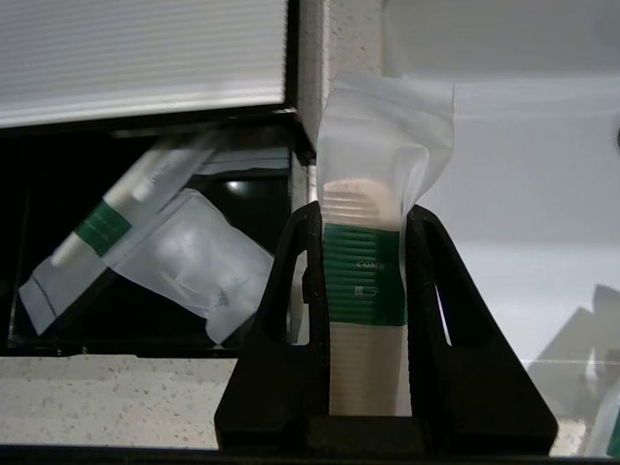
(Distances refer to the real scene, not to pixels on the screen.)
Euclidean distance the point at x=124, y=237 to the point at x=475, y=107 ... 324 mm
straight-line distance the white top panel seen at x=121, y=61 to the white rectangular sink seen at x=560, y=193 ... 361 mm
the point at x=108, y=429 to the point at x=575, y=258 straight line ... 380 mm
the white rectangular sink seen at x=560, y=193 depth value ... 367 mm
